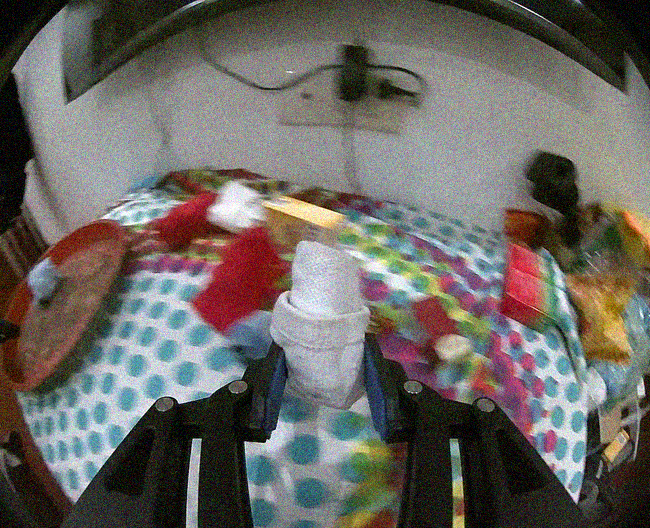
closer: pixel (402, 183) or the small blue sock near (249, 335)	the small blue sock near (249, 335)
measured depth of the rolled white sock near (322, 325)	3.7 in
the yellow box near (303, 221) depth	9.8 in
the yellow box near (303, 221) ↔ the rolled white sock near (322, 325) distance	6.8 in
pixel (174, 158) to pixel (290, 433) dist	19.6 in
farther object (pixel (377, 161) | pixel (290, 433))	pixel (377, 161)
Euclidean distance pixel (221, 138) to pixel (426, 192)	13.4 in
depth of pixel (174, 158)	15.3 in
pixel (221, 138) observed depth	13.7 in
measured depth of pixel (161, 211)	13.8 in
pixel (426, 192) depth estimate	13.0 in
